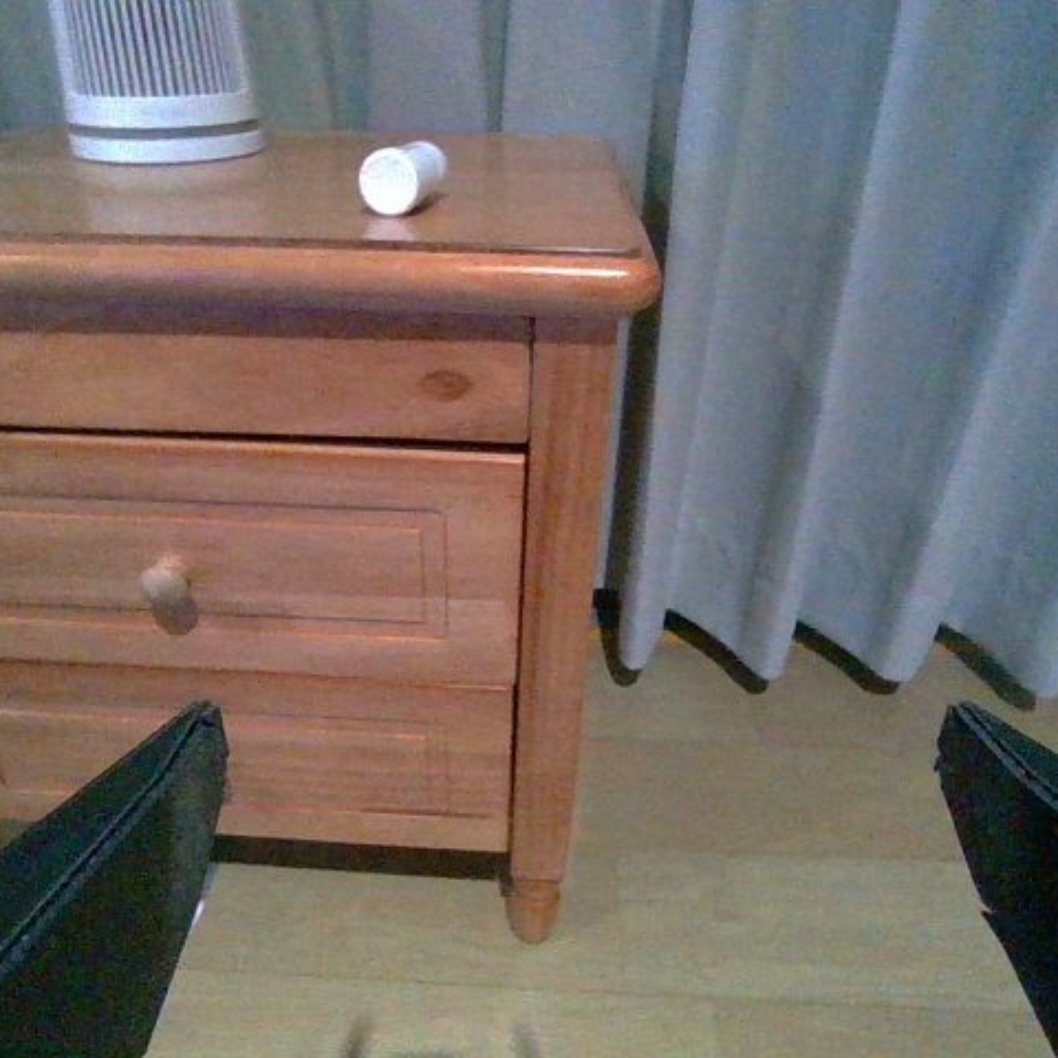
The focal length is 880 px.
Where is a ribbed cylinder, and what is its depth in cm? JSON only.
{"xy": [155, 91], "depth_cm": 55.3}
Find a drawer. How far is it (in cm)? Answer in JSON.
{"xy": [177, 563], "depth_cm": 47.5}
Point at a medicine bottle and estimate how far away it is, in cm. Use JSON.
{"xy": [400, 175], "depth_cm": 41.7}
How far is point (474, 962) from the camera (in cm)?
65.4
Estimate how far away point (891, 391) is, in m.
0.78
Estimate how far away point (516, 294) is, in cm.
37.9
